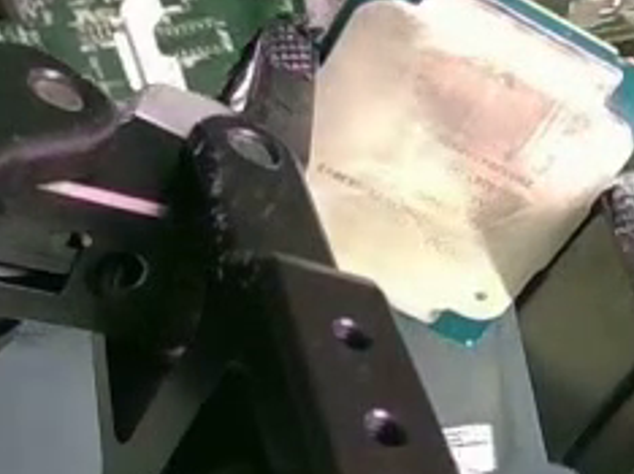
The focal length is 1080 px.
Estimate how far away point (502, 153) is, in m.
0.142
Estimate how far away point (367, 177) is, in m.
0.145
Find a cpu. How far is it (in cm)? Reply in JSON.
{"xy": [461, 142], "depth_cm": 14.1}
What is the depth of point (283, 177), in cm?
11.0
